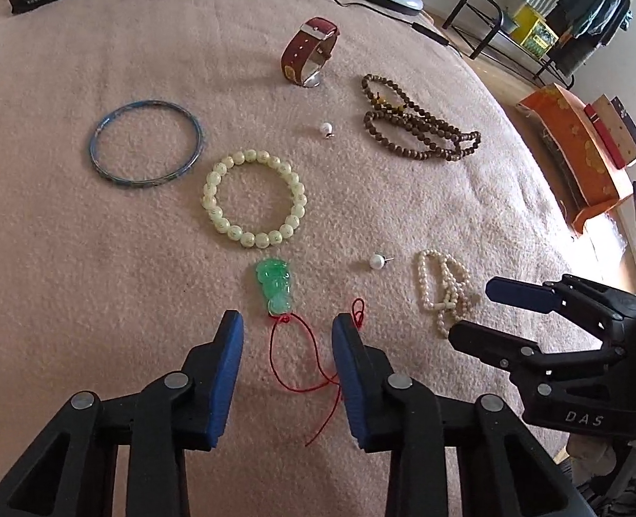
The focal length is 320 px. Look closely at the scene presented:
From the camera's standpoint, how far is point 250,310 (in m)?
0.149

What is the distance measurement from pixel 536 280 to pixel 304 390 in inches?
10.04

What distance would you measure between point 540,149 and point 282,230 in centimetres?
172.1

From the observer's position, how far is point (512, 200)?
11.24 inches

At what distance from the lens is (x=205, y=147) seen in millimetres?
171

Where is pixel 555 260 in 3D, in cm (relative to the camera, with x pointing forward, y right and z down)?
(28.7, 27.4, 0.6)

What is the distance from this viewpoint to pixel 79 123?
14.3 centimetres

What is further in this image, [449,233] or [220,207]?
[449,233]

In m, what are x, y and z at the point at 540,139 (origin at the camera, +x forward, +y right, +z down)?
(1.318, 1.238, -0.609)

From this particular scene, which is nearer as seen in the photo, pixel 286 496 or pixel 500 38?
pixel 286 496

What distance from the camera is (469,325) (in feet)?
0.515

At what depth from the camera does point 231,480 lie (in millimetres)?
116

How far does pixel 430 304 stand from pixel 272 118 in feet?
0.522

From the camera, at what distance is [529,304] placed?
0.188 meters

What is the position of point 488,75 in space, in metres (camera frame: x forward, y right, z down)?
(1.385, 1.002, -1.006)

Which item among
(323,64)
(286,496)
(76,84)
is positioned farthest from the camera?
(323,64)

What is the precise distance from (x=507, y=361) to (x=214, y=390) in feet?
0.455

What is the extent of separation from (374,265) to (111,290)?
0.142 metres

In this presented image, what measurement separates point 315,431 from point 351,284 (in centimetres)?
8.1

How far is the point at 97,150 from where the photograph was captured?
14.3 centimetres

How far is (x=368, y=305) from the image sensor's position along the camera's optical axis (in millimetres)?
175

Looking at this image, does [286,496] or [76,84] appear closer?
[286,496]

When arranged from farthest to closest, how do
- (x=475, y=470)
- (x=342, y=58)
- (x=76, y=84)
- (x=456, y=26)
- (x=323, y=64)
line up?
1. (x=456, y=26)
2. (x=342, y=58)
3. (x=323, y=64)
4. (x=76, y=84)
5. (x=475, y=470)
